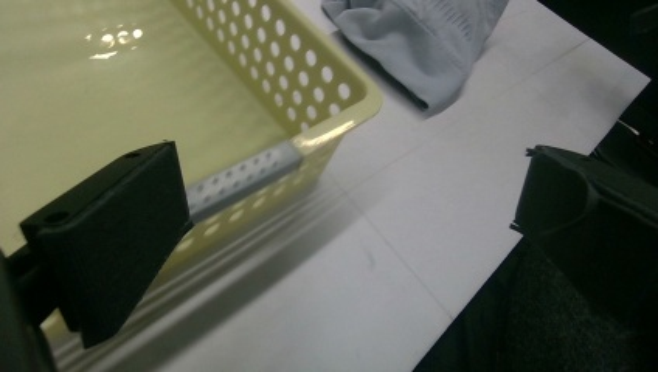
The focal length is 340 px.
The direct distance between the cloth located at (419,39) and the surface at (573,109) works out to 23.0 cm.
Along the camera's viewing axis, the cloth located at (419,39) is 30.6 cm out.
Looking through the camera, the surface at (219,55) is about 26.7 cm away.
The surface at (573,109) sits 39.6 cm from the camera.
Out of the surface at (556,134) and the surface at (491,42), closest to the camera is the surface at (556,134).
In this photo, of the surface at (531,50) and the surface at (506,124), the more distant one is the surface at (531,50).
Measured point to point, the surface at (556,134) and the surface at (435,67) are 16.0 cm apart.
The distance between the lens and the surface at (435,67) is 31.0 cm.
